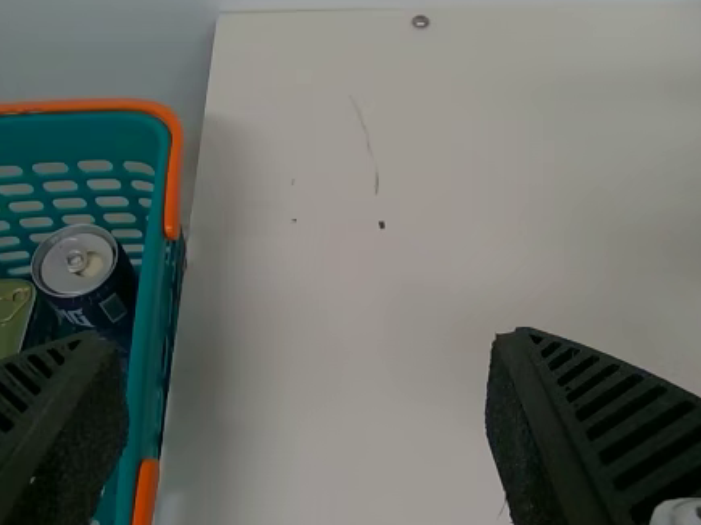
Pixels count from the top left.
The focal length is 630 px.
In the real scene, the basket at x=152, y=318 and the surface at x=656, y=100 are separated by 0.398m, point to point.
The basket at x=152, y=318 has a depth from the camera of 0.315m.
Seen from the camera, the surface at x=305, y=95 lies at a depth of 0.485m.
